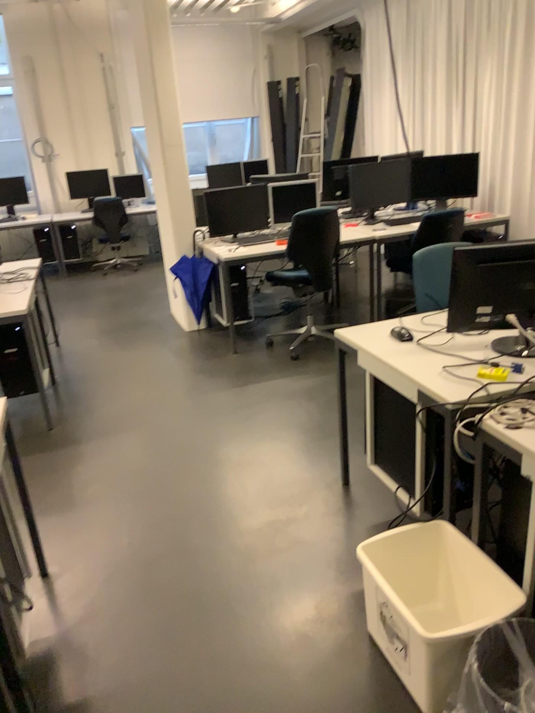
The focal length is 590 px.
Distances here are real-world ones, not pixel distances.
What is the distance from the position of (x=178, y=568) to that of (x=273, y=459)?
0.83 m

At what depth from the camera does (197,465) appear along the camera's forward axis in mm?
2908

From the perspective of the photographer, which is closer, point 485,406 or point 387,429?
point 485,406

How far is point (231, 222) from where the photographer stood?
4.80 metres

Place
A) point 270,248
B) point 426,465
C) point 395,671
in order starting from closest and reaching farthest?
1. point 395,671
2. point 426,465
3. point 270,248

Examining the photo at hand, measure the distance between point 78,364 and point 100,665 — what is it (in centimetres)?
282

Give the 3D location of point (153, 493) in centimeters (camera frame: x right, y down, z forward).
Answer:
(-52, 66, 270)

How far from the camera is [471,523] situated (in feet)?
6.72

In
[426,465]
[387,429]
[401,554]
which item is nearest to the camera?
[401,554]

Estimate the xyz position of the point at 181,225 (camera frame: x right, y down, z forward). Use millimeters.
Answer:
(-710, -1026, 4922)

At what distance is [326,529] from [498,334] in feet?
3.33

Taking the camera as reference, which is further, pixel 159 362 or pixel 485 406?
pixel 159 362

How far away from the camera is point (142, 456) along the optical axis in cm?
303

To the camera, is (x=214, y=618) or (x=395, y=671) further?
(x=214, y=618)

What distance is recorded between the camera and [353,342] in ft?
7.38

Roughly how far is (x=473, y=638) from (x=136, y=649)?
3.37 ft

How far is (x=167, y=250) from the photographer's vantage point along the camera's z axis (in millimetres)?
4949

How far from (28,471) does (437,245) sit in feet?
7.71

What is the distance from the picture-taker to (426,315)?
2523mm

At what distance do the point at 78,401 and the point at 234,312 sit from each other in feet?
4.50

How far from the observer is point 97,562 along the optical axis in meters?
2.28

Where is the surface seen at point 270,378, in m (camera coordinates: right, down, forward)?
(0.03, 0.20, 3.86)

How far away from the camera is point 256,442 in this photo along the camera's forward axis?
3.08 metres
